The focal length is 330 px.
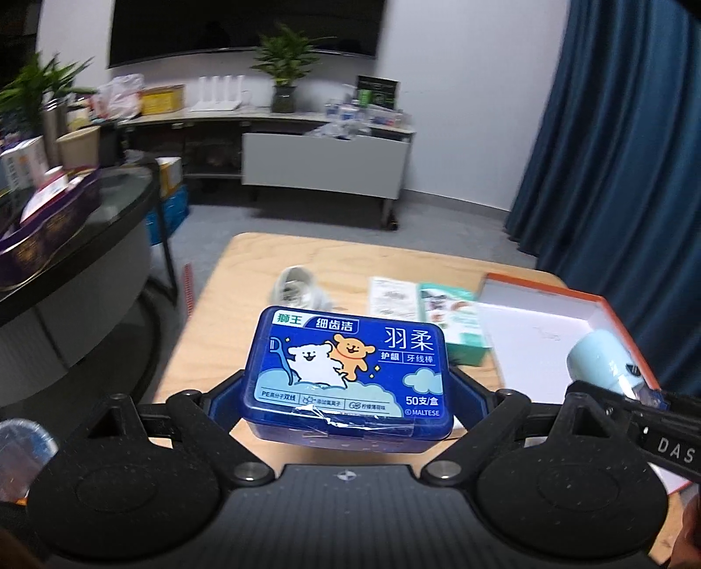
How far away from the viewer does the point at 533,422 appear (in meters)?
0.084

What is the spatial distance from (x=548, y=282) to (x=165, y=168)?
124.9 centimetres

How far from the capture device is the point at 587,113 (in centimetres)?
95.1

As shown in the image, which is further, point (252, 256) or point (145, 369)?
point (145, 369)

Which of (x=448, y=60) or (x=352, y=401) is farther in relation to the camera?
(x=448, y=60)

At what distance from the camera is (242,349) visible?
1.015 feet

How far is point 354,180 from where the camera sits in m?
1.131

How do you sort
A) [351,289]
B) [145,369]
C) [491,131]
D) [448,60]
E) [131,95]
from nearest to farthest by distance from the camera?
[351,289]
[145,369]
[131,95]
[448,60]
[491,131]

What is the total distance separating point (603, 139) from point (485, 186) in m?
0.769

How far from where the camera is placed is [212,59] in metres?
1.112

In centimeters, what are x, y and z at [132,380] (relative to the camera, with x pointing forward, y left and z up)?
(61.2, 50.0, -18.1)

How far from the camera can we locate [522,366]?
32.0cm

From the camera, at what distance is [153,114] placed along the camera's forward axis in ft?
3.571

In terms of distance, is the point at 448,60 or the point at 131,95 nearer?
the point at 131,95

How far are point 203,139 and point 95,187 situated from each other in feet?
3.201

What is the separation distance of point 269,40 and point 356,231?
890 mm

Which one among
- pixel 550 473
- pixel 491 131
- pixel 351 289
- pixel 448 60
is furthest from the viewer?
pixel 491 131

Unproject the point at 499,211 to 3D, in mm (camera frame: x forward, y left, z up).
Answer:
(1678, -846, 515)

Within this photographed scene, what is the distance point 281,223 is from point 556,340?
1138mm

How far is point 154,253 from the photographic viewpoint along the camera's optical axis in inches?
40.08

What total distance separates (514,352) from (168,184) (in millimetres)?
1246

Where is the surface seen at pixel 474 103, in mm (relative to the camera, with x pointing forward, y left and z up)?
(1302, -606, 967)

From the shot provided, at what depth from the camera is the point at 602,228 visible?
3.061 feet
